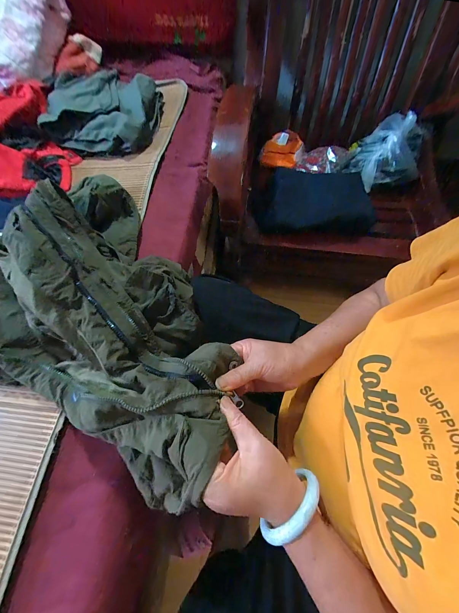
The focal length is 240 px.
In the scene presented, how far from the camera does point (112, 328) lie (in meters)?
0.327

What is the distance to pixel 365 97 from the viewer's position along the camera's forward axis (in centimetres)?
70.5

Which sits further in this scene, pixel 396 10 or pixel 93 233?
pixel 396 10

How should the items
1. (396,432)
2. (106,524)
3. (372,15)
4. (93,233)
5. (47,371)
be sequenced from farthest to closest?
(372,15), (93,233), (47,371), (106,524), (396,432)

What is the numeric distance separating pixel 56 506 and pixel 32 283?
0.902ft

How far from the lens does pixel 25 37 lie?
0.616m

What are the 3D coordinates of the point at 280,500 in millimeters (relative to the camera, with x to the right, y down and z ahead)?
(46, 175, 215)

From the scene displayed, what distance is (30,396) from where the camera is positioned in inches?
13.40

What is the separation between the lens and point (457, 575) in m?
0.144

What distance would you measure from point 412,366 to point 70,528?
0.406 metres

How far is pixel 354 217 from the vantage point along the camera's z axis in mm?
627

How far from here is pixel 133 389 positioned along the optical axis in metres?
0.312

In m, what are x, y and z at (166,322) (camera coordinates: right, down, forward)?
(-0.099, 0.025, 0.372)

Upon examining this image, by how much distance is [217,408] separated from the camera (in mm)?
263

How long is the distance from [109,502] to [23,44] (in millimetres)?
1034

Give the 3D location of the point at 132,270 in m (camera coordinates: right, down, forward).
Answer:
(-0.153, -0.057, 0.374)

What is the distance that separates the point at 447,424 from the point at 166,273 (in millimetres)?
365

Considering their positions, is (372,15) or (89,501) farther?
(372,15)

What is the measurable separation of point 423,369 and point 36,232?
18.96 inches

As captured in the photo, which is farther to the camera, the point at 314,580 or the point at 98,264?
the point at 98,264

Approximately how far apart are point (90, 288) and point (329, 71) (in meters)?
0.789

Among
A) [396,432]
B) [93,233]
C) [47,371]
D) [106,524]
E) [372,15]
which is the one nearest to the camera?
[396,432]

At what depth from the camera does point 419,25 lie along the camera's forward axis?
0.583 metres
